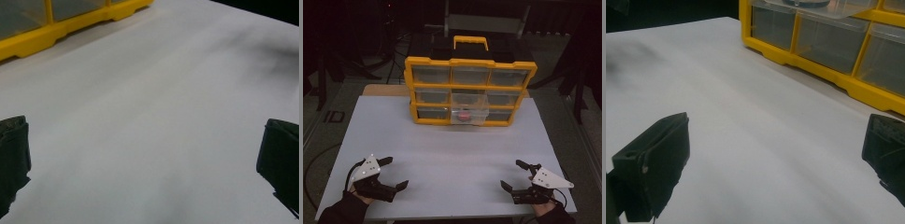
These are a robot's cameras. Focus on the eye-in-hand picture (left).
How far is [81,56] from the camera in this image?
1.014ft

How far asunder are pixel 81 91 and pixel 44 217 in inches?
5.65

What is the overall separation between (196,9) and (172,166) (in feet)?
1.42

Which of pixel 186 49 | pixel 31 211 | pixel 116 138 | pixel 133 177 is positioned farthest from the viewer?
pixel 186 49

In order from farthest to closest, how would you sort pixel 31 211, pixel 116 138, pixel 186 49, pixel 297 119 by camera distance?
1. pixel 186 49
2. pixel 297 119
3. pixel 116 138
4. pixel 31 211

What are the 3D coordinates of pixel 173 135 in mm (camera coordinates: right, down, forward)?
(23, 24, 232)

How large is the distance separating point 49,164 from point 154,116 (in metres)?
0.12

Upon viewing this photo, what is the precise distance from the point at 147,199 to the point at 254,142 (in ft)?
0.43

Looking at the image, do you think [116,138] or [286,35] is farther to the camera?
[286,35]

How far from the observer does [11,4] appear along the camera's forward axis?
250mm

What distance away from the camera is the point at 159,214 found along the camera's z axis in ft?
0.56

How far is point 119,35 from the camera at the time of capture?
0.37 meters

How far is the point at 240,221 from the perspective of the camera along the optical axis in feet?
0.59

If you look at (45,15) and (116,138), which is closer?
(116,138)

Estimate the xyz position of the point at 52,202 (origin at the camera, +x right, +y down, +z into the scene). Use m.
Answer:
(-0.070, 0.066, 0.159)

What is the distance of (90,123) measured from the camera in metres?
0.22

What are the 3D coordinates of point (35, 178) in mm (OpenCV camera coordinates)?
(-88, 52, 169)

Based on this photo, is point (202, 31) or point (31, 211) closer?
point (31, 211)

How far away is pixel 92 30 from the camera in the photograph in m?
0.37

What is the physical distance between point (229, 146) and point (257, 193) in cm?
5.0

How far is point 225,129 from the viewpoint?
0.25 m

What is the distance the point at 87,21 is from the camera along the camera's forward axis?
0.35 m

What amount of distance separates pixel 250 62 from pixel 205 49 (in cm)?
7.0
